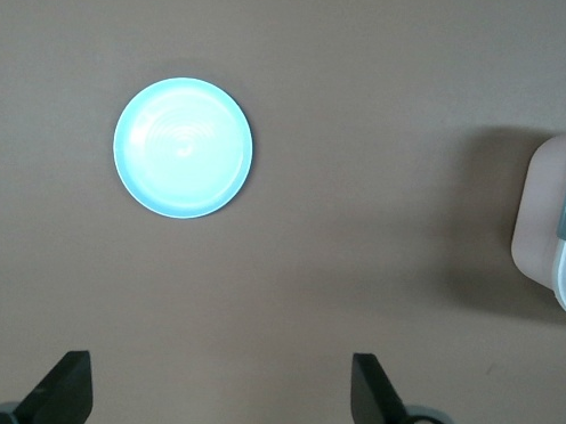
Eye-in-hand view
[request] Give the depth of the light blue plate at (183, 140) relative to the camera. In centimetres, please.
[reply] 59.8cm
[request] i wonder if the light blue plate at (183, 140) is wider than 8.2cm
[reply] Yes
